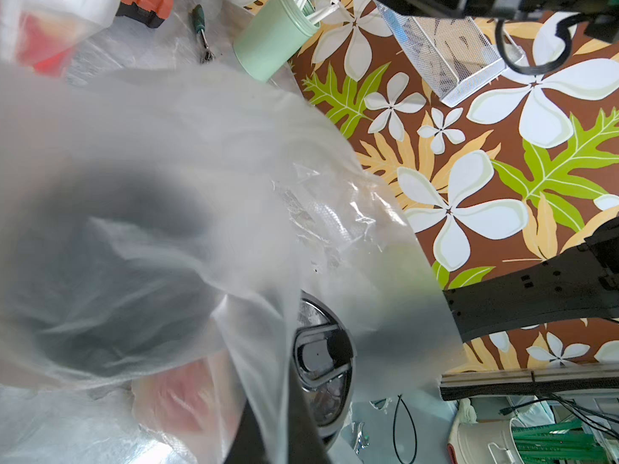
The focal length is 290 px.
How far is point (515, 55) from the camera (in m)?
0.564
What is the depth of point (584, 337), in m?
0.559
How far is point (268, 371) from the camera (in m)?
0.083
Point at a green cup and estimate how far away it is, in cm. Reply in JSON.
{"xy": [279, 29], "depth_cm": 54.6}
